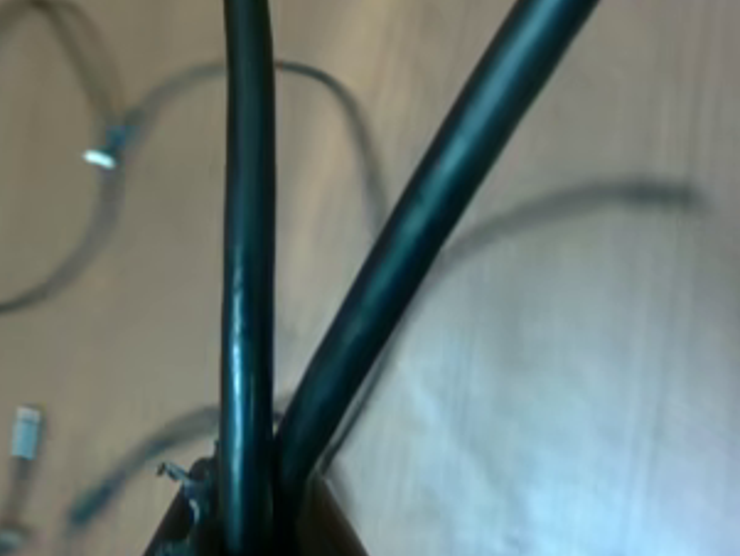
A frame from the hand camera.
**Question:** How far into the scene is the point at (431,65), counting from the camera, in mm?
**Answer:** 380 mm.

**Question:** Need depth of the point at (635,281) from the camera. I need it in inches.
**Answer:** 13.5 in.

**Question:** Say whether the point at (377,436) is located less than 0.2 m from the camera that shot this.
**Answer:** No.

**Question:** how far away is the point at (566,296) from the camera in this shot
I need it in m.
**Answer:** 0.351 m.

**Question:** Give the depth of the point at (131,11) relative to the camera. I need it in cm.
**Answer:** 45.2 cm.

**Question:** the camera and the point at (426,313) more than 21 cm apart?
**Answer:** Yes.

